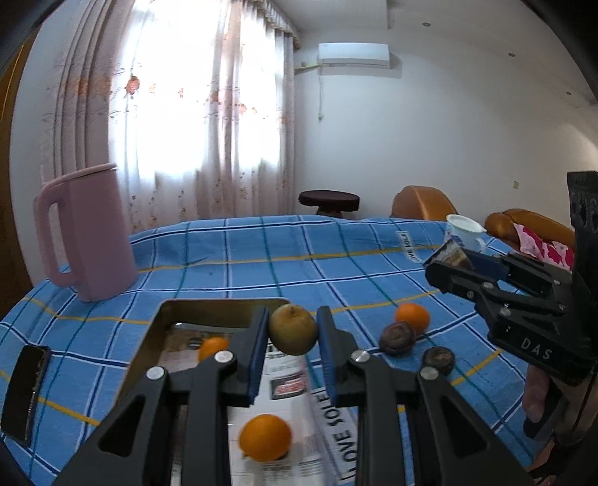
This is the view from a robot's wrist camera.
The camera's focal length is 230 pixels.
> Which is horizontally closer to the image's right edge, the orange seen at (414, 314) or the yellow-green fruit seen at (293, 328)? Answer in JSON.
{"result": "the orange"}
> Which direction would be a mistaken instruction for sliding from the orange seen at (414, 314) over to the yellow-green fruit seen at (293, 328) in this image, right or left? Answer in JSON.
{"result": "right"}
